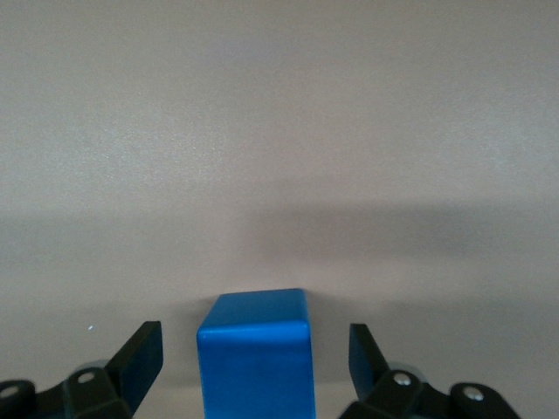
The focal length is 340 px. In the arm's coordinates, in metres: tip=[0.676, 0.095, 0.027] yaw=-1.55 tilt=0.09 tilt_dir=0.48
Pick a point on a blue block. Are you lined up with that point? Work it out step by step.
Blue block: at (256, 352)
Going straight down, the gripper lands at: (259, 333)
Offset right in the picture: about 0.001 m
Offset up in the picture: about -0.001 m
Picture right, in the arm's axes = (cos(yaw), sin(yaw)) = (cos(-1.55), sin(-1.55)) = (0.021, -1.000)
Picture up, in the arm's axes = (-sin(yaw), cos(yaw)) = (1.000, 0.021)
Move = offset right * picture right + offset up * picture up = 0.001 * (0.021, -1.000) + (-0.001) * (1.000, 0.021) = (-0.001, -0.001) m
New position = tip + move = (0.676, 0.095) + (-0.001, -0.001) = (0.675, 0.094) m
Distance to move = sqrt((-0.001)^2 + (-0.001)^2) = 0.001 m
Lined up (within 0.02 m)? 0.001 < 0.02, so yes
